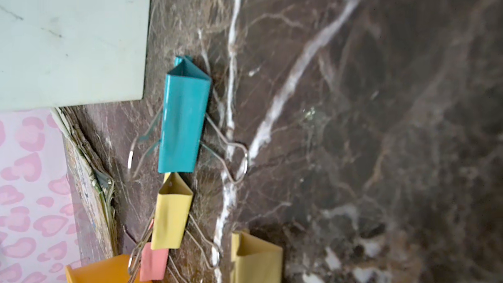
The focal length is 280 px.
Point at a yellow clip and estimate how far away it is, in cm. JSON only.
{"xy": [173, 199], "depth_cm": 16.2}
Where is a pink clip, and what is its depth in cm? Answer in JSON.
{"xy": [154, 258], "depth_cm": 21.6}
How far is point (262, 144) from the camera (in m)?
0.115
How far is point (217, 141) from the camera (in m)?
0.140
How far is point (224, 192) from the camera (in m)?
0.144
